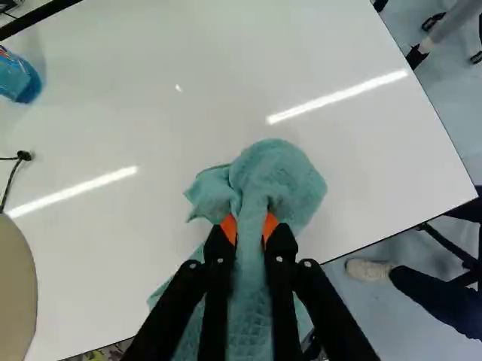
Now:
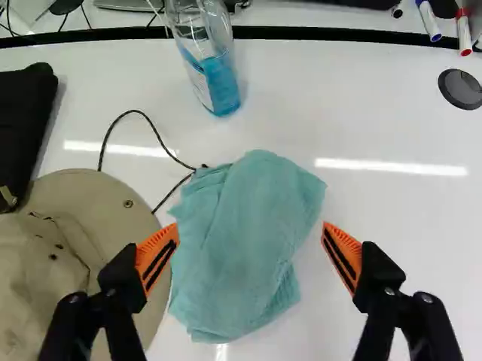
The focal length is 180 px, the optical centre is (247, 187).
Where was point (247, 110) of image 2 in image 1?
[49, 84]
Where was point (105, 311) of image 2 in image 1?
on the gripper
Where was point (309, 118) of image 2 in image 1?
[105, 67]
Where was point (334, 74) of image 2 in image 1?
[120, 17]
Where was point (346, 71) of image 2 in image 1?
[131, 9]
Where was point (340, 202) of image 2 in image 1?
[151, 130]
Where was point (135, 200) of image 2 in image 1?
out of view
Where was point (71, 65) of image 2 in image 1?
out of view
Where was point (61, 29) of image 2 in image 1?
out of view
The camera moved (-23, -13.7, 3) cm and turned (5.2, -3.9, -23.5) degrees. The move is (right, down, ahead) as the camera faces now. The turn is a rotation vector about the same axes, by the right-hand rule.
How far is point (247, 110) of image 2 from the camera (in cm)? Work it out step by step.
Match in image 1: (49, 84)
Lens distortion: too large to triangulate
Depth by eye: about 31.1 cm
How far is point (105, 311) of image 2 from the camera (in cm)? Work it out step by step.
Match in image 1: it moves with the camera, so can't triangulate
Depth by eye: about 9.3 cm
